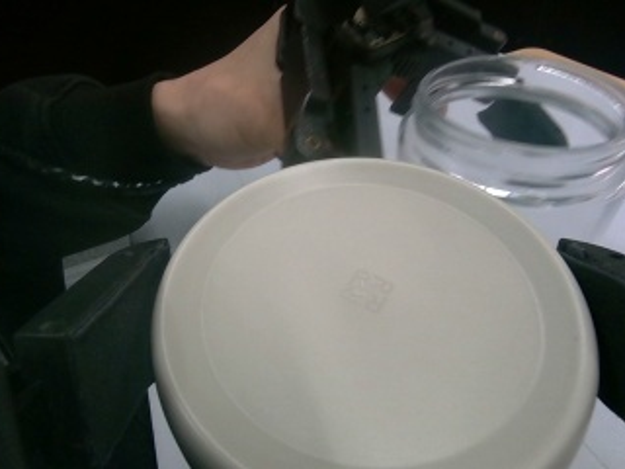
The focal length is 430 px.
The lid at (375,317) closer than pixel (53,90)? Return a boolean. True
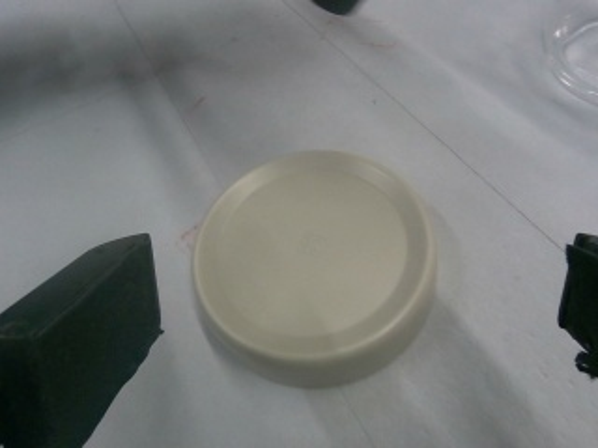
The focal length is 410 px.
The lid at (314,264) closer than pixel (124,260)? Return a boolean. False
